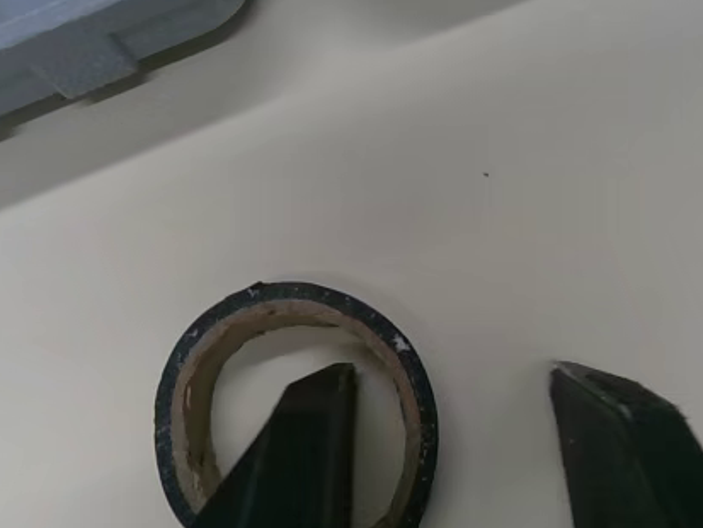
distance from the spot at pixel (11, 229) to the tape roll at pixel (295, 304)	52 mm.
estimated depth of the tape roll at pixel (295, 304)	97 mm.
the spot at pixel (383, 467) depth value	98 mm.
estimated depth of the spot at pixel (417, 220)	107 mm.
the spot at pixel (491, 251) depth value	105 mm.
depth to the spot at pixel (392, 24)	115 mm.
the spot at pixel (308, 24) depth from viewpoint	116 mm.
